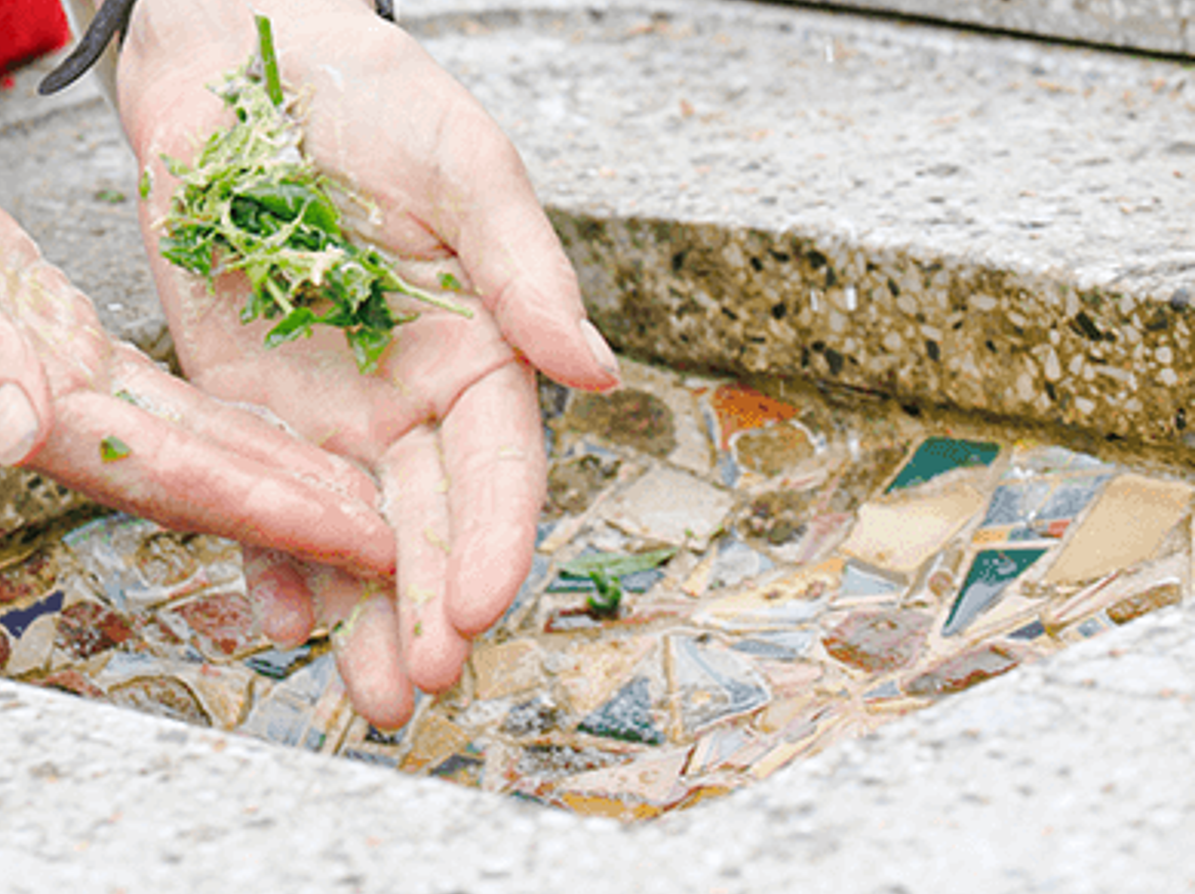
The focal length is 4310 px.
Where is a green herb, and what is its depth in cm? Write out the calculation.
Location: (281, 222)
Edge pixels: (216, 84), (370, 367)
Size in pixels = √((370 - 216)² + (367 - 84)²) = 322 px
Real size ≈ 6.5 cm
Depth = focal length × real size / size in pixels = 4310 × 6.5 / 322 = 87.0 cm
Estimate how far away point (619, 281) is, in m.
0.968
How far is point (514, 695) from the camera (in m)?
0.859
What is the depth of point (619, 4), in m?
1.113
